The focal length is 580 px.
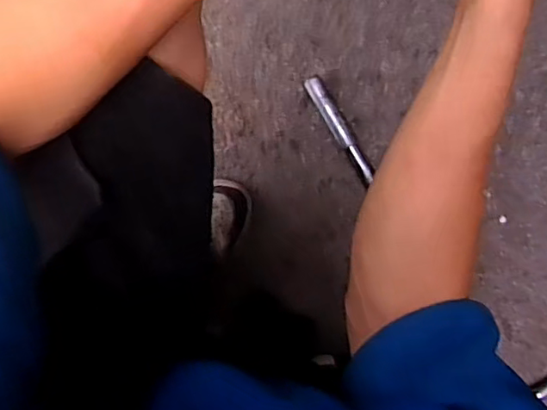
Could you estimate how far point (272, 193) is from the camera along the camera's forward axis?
2.326 feet

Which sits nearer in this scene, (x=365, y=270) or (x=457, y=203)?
(x=457, y=203)

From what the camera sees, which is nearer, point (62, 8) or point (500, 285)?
point (62, 8)

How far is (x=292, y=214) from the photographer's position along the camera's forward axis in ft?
2.327

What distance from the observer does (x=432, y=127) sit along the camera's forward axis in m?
0.342

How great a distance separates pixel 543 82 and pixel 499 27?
0.375m

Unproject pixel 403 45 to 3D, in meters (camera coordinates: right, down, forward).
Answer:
(0.152, -0.187, 0.662)

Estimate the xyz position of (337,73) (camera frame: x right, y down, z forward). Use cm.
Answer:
(7.6, -15.6, 67.9)

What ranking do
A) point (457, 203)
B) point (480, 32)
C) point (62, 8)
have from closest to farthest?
point (62, 8), point (480, 32), point (457, 203)

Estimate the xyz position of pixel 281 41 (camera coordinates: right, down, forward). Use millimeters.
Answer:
(10, -193, 683)

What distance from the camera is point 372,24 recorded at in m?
0.666

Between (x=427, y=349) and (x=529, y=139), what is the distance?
15.13 inches

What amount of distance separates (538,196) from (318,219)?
10.48 inches

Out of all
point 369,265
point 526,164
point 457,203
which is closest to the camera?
point 457,203

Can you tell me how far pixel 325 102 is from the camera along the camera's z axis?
0.666 metres

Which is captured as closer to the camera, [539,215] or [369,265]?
[369,265]

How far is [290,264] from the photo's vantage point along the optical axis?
713 millimetres

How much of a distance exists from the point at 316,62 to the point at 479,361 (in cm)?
42.5

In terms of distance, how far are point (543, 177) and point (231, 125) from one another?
1.242 feet

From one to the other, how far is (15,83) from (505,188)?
552 mm

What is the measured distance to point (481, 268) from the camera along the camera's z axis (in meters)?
0.687

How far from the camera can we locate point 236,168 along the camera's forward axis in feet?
2.327

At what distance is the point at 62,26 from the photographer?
28.2 centimetres
